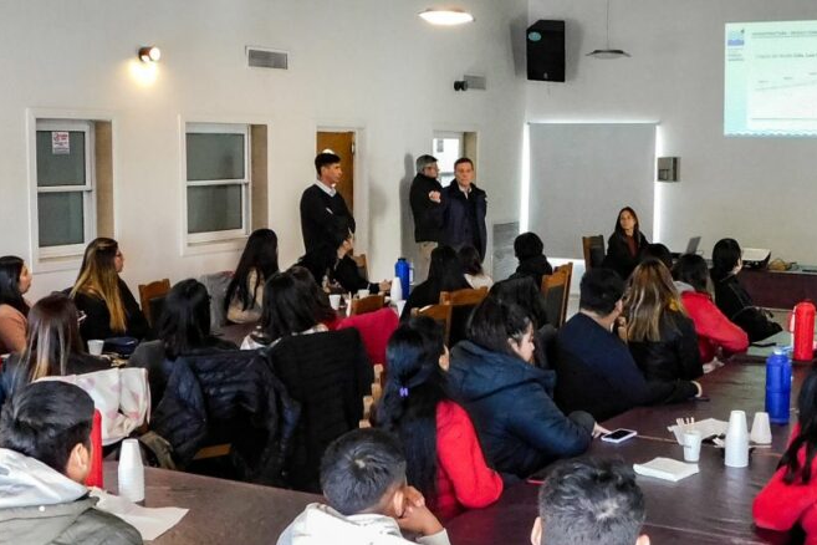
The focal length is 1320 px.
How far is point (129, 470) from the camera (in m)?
3.506
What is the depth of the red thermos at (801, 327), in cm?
563.7
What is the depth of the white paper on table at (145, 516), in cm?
334.0
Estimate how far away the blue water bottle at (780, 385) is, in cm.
440.6
